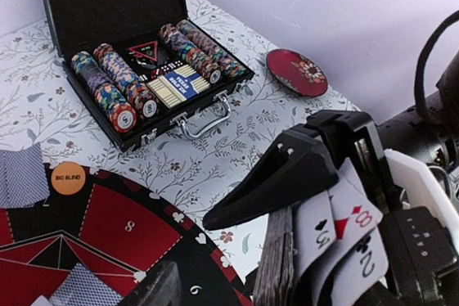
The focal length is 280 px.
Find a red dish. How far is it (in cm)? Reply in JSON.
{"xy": [297, 71], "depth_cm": 64.4}
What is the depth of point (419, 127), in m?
0.157
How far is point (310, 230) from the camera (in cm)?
10.6
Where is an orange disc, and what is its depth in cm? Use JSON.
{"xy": [68, 177], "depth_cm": 30.1}
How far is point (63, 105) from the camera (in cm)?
36.0
